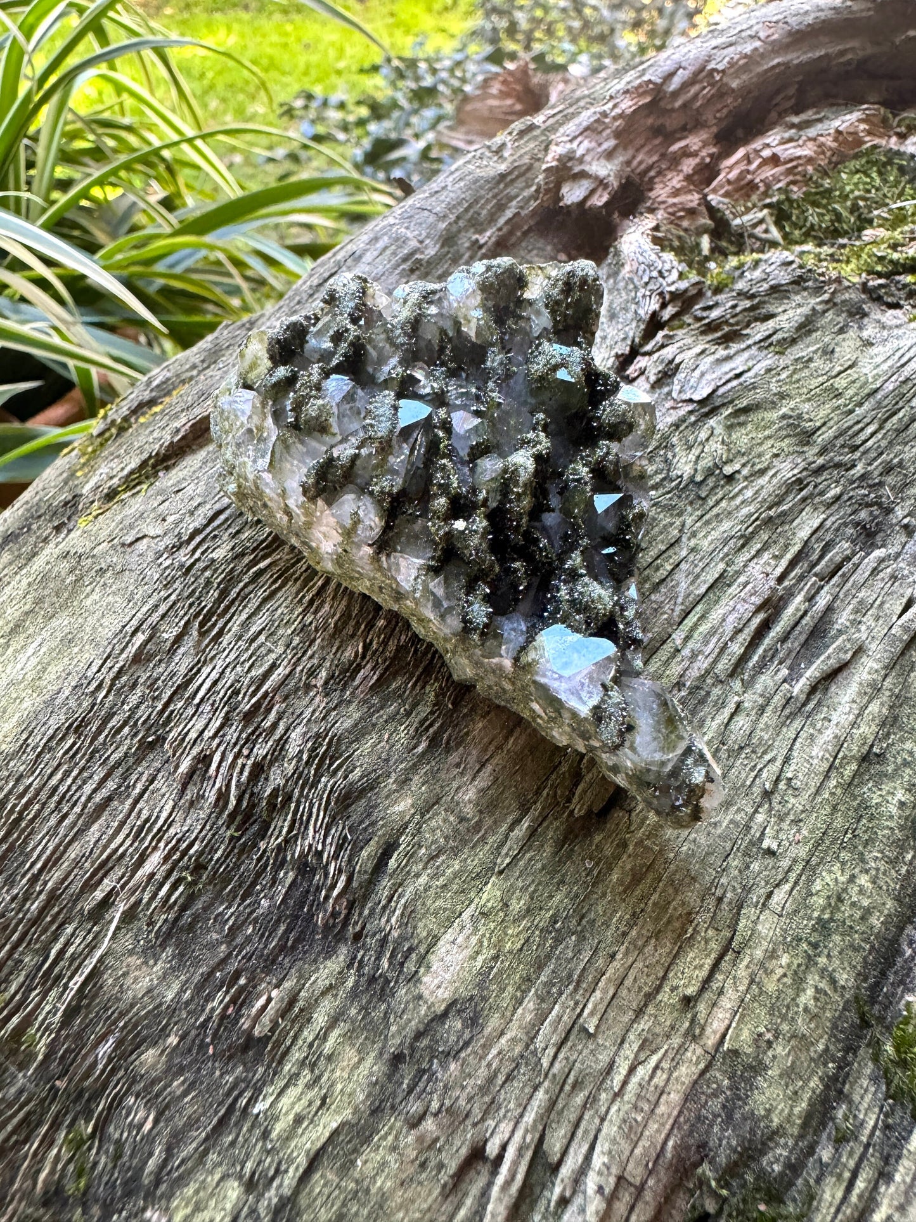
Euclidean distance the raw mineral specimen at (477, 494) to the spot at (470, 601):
0.013 metres
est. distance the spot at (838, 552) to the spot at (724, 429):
0.025 metres
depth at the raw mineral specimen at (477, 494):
0.123 metres
